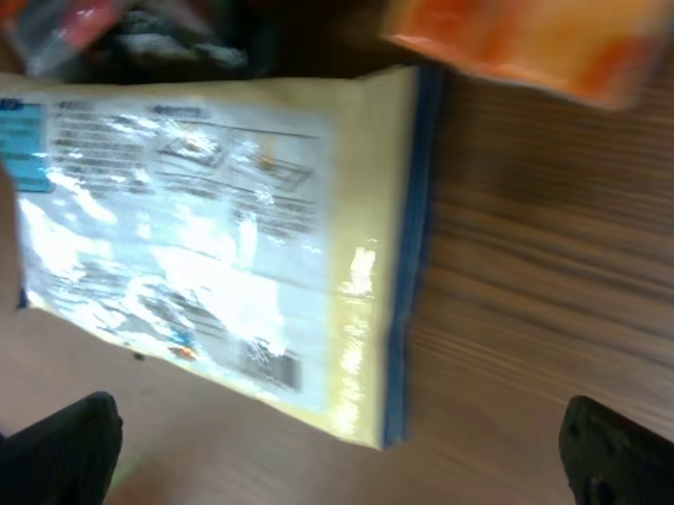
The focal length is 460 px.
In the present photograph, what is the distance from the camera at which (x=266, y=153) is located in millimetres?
139

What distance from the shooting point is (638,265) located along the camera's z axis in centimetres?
12.1

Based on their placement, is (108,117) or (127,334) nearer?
(108,117)

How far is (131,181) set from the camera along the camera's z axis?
16.6 centimetres

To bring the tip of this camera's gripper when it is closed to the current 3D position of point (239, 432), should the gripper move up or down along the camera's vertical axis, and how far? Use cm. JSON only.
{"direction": "down", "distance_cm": 6.4}

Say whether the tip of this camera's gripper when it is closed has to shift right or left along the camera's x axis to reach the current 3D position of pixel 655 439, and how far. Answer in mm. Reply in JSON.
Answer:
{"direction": "right", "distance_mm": 51}

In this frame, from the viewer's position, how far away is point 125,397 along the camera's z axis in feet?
0.995

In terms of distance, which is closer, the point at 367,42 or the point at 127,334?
the point at 367,42

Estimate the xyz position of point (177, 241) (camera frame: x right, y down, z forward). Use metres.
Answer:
(-0.058, -0.004, 0.167)

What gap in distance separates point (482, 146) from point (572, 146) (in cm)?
2.3

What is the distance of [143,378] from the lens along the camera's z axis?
0.281m

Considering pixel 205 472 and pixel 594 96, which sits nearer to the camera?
pixel 594 96

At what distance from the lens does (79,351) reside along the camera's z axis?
316mm

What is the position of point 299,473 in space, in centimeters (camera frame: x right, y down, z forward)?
(-1.9, 11.3, 23.2)

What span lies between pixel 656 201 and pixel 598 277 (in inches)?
0.98

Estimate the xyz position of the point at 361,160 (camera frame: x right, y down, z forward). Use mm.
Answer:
(7, -26, 129)

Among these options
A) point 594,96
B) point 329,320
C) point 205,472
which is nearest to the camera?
point 594,96

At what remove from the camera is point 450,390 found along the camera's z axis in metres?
0.166

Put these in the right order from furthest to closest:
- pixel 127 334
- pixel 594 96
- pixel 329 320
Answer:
pixel 127 334
pixel 329 320
pixel 594 96

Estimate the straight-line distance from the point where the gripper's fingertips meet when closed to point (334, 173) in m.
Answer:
0.069

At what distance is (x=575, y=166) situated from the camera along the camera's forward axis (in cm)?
12.0

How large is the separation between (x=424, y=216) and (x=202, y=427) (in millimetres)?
196

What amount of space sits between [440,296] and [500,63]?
8.1cm

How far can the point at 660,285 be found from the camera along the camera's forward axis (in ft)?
0.392

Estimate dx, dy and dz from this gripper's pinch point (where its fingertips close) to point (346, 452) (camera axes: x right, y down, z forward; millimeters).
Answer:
(4, 57, 113)

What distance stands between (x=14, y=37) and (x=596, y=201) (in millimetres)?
198

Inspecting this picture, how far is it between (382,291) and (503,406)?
0.063 m
